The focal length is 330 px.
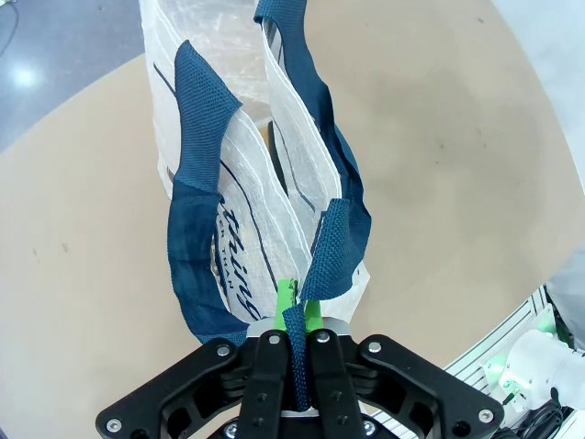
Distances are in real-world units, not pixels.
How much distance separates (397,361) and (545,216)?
1.733 feet

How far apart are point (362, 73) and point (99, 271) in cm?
43.5

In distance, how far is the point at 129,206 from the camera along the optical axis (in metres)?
0.383

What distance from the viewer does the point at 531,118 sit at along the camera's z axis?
17.63 inches

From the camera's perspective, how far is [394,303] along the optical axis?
16.17 inches

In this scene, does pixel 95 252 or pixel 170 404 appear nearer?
pixel 170 404

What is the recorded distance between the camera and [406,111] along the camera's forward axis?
421 millimetres

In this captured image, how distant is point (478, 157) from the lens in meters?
0.431

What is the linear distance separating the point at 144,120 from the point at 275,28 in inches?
12.80

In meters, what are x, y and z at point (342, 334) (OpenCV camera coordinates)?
(0.018, 0.042, 0.115)

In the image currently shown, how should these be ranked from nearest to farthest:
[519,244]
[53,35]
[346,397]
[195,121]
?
[346,397]
[195,121]
[519,244]
[53,35]

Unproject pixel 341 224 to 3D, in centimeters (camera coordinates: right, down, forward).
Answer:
(1.8, 0.2, 12.1)

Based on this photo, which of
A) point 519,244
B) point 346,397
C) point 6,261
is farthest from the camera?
point 519,244

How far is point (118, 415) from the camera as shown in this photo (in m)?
0.071

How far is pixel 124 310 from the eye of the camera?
0.377 m

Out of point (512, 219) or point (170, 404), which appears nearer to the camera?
point (170, 404)

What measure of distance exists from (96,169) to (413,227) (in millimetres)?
422

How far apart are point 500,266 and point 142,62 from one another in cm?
59.2

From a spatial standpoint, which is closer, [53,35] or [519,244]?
[519,244]

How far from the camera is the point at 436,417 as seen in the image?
0.073m

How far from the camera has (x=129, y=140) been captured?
38.5 centimetres

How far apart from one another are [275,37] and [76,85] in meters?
1.591

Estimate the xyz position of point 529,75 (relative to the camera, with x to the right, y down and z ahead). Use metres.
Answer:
(0.429, -0.262, 0.454)
